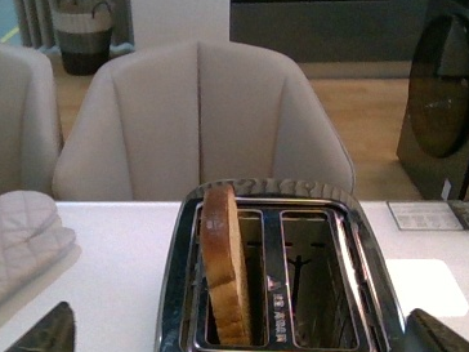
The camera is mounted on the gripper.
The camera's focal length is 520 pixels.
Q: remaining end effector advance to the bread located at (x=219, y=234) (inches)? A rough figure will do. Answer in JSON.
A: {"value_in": 8}
